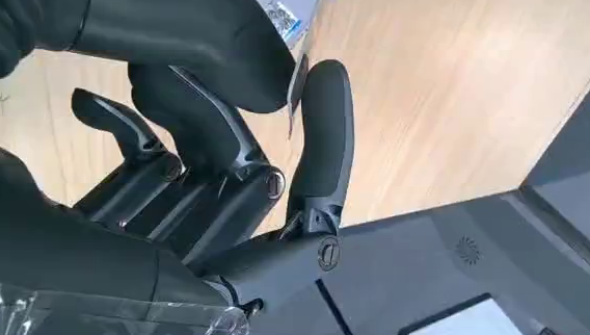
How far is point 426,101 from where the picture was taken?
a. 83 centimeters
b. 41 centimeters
b
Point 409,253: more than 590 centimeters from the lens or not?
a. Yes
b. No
b
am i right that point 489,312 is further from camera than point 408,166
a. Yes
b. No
a
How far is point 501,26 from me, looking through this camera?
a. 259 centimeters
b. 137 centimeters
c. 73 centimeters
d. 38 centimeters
d
